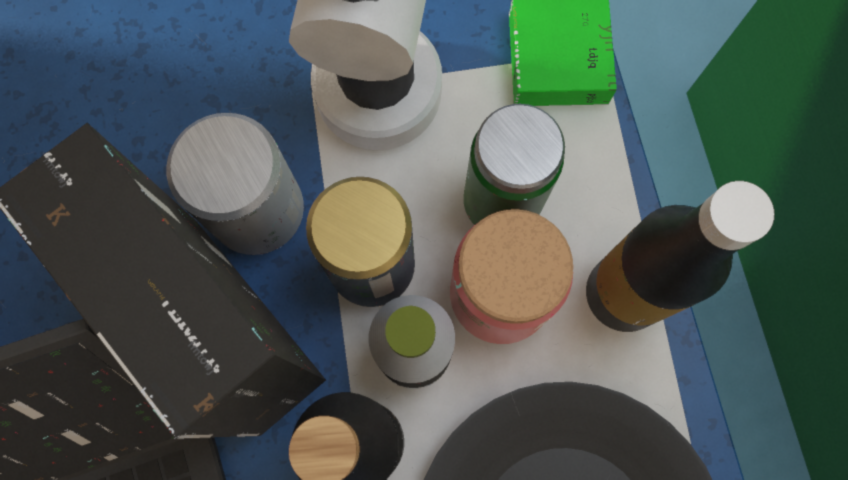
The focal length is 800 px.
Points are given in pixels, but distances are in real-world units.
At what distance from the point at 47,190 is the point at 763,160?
3.446 feet

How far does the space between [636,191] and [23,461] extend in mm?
475

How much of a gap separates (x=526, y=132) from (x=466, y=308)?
0.12 metres

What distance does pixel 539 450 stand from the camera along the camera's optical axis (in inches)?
22.59

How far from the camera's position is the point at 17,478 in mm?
533

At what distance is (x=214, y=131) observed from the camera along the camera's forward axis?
52.0 cm

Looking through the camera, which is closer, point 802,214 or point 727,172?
point 802,214

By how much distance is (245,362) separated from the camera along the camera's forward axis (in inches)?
15.36

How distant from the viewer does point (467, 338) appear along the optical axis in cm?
59.7

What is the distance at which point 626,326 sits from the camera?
0.57m

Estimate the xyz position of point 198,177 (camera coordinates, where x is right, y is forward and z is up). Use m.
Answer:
(-0.145, 0.512, 0.040)

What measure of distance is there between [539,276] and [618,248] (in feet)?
0.19

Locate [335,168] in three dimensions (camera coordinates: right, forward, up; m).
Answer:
(-0.070, 0.629, 0.056)

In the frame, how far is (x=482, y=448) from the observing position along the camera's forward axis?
0.57 m

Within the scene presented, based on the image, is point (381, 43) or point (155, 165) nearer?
point (381, 43)

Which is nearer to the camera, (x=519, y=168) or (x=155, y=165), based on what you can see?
(x=519, y=168)

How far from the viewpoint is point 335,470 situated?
1.158ft
